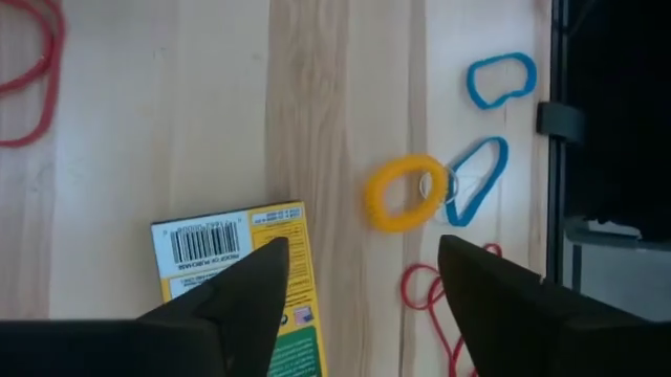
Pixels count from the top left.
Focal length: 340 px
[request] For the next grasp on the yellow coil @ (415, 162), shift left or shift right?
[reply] For the yellow coil @ (415, 162), it's right.
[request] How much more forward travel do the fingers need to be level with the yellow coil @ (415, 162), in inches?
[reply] About 4.1 in, forward only.
